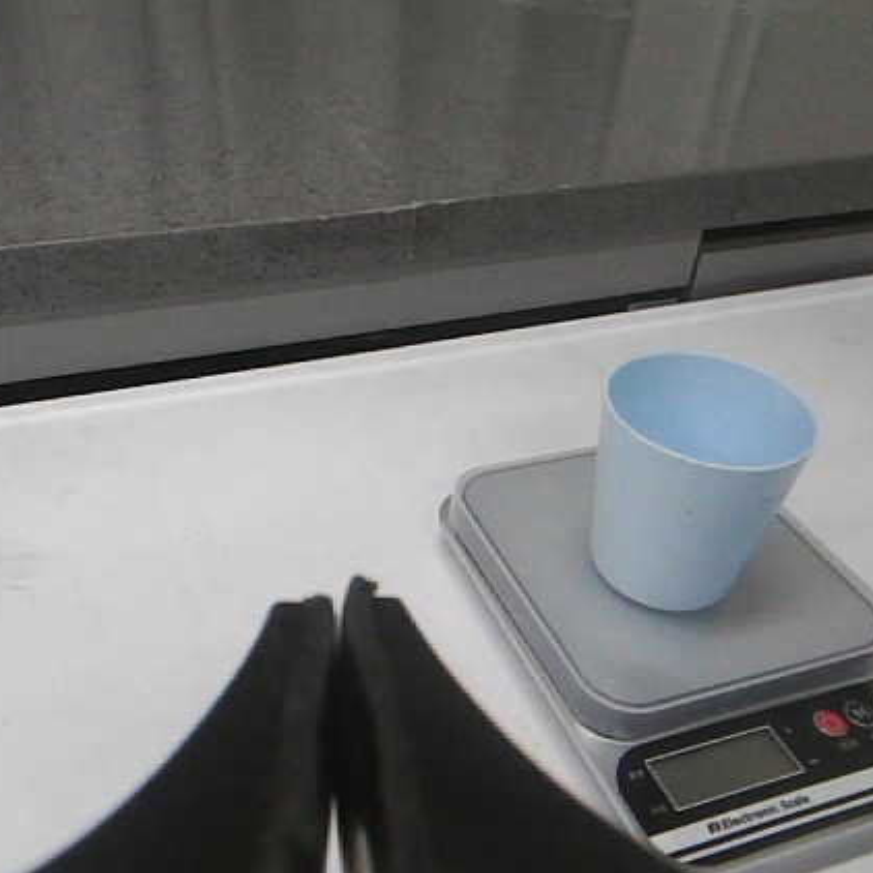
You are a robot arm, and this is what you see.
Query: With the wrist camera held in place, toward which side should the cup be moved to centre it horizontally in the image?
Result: Left
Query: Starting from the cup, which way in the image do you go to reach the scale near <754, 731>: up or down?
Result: Down
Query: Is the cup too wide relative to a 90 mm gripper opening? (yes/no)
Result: No
